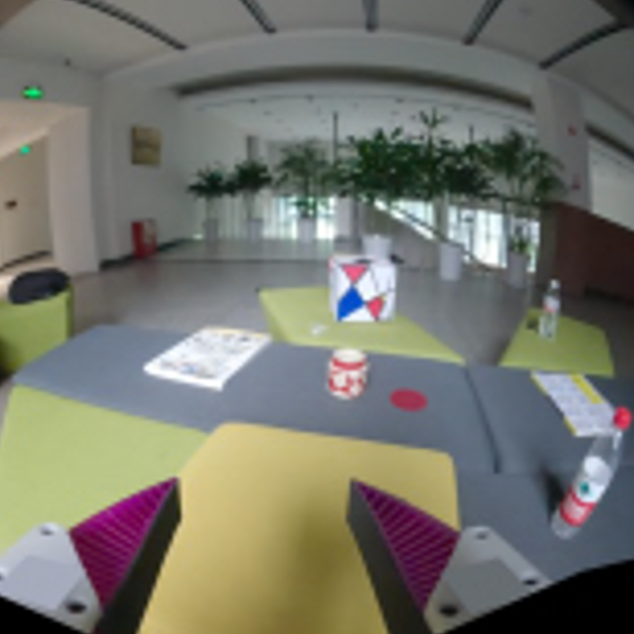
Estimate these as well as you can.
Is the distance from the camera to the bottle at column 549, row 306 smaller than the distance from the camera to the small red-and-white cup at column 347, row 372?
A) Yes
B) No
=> B
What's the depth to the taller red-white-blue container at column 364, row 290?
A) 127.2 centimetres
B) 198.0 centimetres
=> A
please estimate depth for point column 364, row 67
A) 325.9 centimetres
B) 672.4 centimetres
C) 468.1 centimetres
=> C
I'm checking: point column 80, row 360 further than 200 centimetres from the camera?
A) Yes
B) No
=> B
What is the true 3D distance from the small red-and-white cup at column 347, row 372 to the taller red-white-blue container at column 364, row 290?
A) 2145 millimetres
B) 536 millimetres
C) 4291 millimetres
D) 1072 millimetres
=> B
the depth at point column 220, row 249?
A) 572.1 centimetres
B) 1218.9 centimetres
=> A
